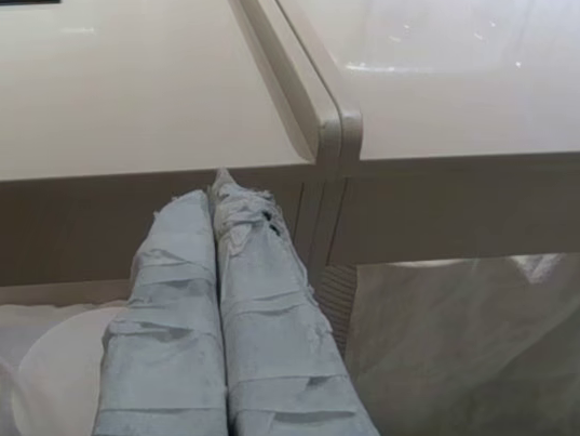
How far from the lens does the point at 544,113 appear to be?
551mm

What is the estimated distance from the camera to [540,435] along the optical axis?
0.91m

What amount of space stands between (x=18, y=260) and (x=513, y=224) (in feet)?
1.19

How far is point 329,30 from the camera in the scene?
2.063 feet

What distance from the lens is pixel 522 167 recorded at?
510 millimetres

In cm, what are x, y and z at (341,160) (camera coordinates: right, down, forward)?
(3.0, -3.7, 47.0)

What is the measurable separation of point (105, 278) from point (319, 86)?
0.20m

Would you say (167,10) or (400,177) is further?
(167,10)

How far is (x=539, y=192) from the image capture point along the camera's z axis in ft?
1.75

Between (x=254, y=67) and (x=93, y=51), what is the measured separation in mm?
131

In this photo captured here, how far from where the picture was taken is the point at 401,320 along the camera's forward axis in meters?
0.75

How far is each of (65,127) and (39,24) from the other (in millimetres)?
172

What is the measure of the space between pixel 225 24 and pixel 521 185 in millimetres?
276

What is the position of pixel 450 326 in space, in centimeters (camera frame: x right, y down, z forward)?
(16.4, 11.7, 77.6)

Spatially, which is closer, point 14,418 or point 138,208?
point 138,208

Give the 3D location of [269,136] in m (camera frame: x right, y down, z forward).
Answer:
(-0.017, -0.054, 0.480)

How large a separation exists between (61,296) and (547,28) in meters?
0.66

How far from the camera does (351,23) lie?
64.7 centimetres

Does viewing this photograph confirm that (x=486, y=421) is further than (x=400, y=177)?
Yes

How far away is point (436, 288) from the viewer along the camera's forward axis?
73.7cm

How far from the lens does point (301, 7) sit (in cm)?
66.1

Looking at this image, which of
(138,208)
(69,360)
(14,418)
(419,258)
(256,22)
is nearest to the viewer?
(138,208)

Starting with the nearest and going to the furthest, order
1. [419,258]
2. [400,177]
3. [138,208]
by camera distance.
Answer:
[138,208], [400,177], [419,258]
